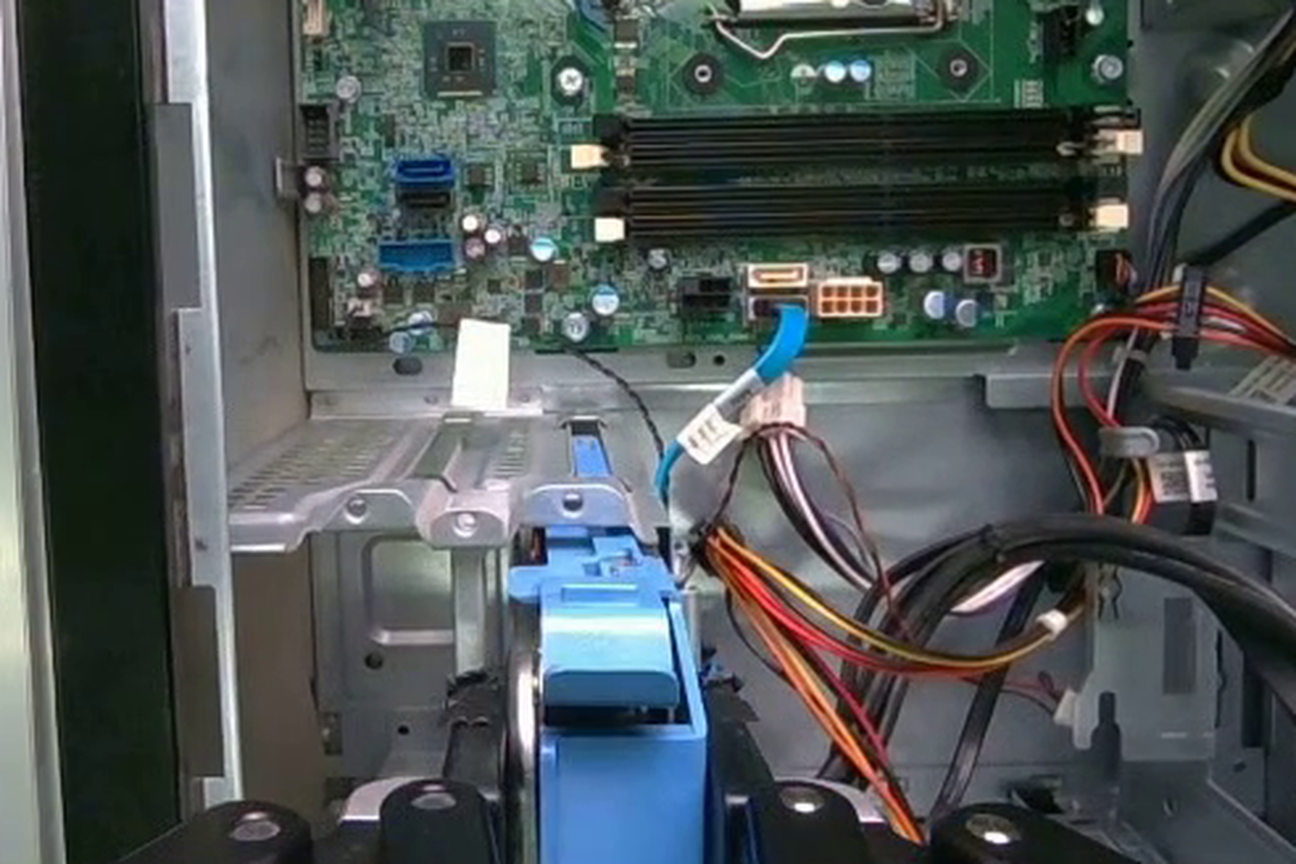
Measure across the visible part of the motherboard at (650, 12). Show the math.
Actual size ~ 24.4 cm
Opposite edges: (296, 18), (1126, 5)
Size in the image = sqrt((1126 - 296)**2 + (18 - 5)**2) = 830 px
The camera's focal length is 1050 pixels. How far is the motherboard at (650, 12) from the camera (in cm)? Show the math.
Distance = focal length * actual size / size in the image = 1050 * 24.4 / 830 = 30.9 cm
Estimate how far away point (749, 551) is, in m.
0.278
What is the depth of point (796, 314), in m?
0.277
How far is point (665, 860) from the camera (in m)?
0.125
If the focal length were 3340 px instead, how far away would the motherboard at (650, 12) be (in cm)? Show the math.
Distance = focal length * actual size / size in the image = 3340 * 24.4 / 830 = 98.2 cm
